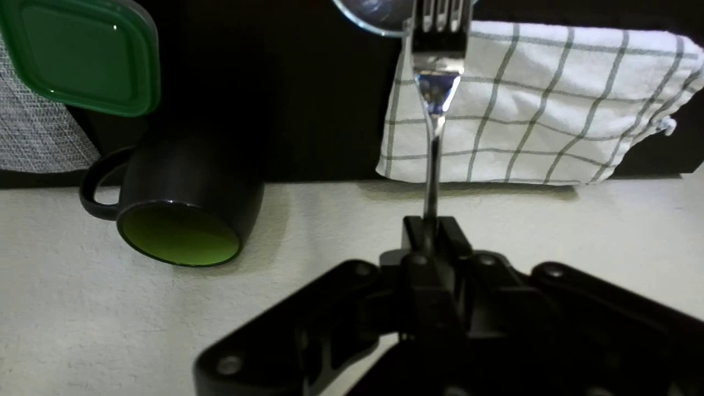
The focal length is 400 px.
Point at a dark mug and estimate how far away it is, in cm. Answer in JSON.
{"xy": [184, 212], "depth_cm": 28.1}
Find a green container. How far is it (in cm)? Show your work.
Location: (81, 43)
Endpoints: (11, 58), (158, 58)
Size in the image = 158 - 11 = 147 px
Actual size ≈ 9.3 cm
Depth = focal length × actual size / size in the image = 400 × 9.3 / 147 = 25.3 cm
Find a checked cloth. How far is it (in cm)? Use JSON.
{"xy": [570, 91], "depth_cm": 30.5}
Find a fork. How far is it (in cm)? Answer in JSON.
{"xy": [443, 26], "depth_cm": 15.5}
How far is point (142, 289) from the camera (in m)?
0.349
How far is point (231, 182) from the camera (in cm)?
30.0
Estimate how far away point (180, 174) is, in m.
0.279
